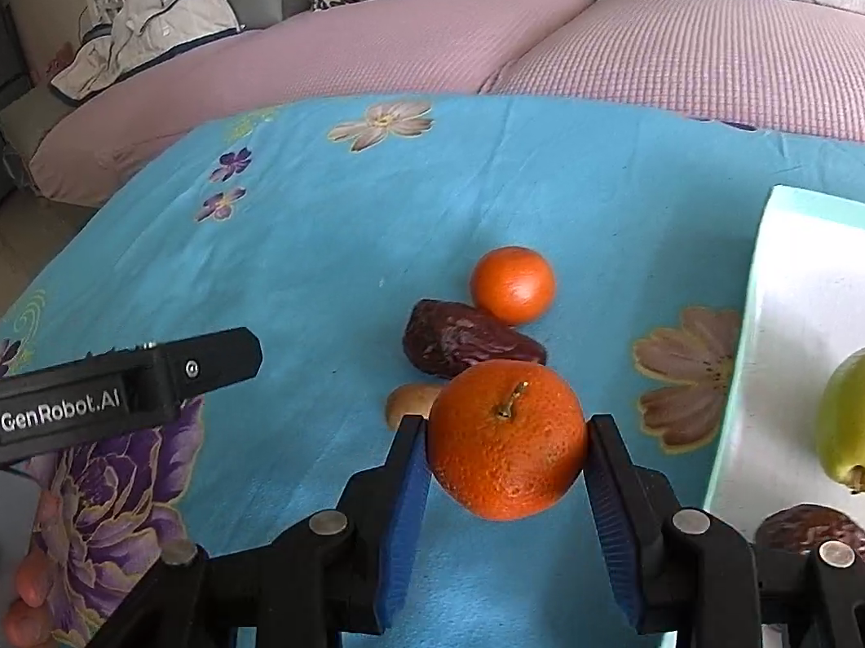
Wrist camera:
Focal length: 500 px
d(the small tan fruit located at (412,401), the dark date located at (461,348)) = 2.7 cm.
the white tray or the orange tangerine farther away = The white tray.
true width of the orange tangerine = 3.5 cm.
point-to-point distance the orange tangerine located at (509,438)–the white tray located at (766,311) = 14.4 cm.
